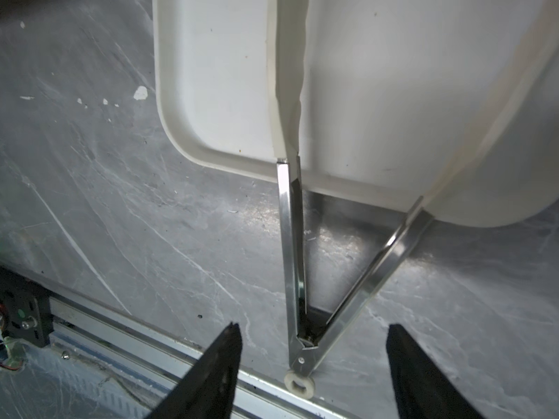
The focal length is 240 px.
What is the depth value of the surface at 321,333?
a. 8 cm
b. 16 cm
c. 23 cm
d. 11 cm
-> b. 16 cm
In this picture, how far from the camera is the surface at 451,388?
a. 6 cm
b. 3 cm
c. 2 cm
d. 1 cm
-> a. 6 cm
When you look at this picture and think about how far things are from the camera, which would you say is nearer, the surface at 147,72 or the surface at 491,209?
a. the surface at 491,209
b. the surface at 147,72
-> a. the surface at 491,209
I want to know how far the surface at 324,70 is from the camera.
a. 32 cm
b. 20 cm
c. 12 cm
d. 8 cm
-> c. 12 cm
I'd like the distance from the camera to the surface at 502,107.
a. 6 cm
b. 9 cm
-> b. 9 cm
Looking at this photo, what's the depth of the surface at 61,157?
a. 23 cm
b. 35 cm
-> a. 23 cm
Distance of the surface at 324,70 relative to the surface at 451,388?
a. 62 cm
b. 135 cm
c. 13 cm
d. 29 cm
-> c. 13 cm
